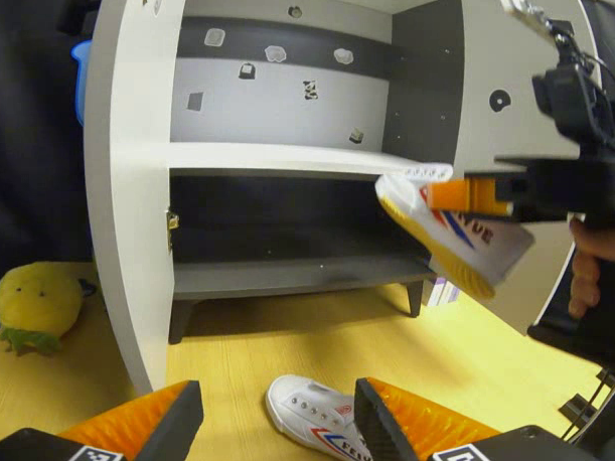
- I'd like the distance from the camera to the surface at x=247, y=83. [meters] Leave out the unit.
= 0.598
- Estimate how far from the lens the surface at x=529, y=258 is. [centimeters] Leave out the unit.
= 37.6
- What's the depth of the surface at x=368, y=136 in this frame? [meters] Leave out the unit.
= 0.741
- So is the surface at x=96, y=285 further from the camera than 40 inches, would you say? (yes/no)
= no
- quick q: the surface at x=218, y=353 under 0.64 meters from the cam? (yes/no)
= yes
